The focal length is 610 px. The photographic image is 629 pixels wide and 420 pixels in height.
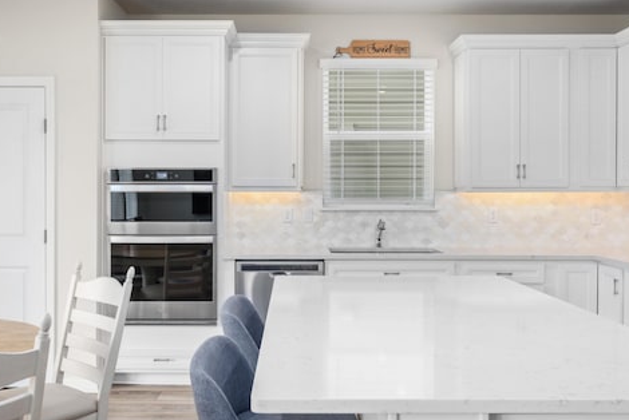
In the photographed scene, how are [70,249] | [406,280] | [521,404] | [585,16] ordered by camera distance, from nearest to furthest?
[521,404] → [406,280] → [70,249] → [585,16]

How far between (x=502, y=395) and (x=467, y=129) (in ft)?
11.6

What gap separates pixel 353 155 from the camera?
4.66 m

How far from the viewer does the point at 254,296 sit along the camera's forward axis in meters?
4.19

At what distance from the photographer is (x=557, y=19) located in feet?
16.0

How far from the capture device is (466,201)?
4859mm

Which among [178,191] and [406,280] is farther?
[178,191]

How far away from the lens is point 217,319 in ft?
13.8

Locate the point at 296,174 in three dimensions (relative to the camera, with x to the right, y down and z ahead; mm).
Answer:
(-134, -262, 4508)

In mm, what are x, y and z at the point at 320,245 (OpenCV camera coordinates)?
(47, 280, 4837)

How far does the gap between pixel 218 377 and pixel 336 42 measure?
3.71 metres

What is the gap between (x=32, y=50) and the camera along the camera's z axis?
4.12m

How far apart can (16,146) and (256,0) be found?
1982mm

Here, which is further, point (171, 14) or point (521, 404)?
point (171, 14)

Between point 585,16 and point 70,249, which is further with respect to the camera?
point 585,16

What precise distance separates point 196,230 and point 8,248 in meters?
1.27

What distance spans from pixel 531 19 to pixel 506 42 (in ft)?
1.99

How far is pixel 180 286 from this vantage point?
416 cm

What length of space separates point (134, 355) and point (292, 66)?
2331 millimetres

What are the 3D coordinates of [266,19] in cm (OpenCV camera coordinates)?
(-38, -151, 483)

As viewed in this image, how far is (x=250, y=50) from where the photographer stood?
4.46m

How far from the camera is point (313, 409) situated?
1.18 m

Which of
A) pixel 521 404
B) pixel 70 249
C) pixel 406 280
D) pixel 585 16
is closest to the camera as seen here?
pixel 521 404
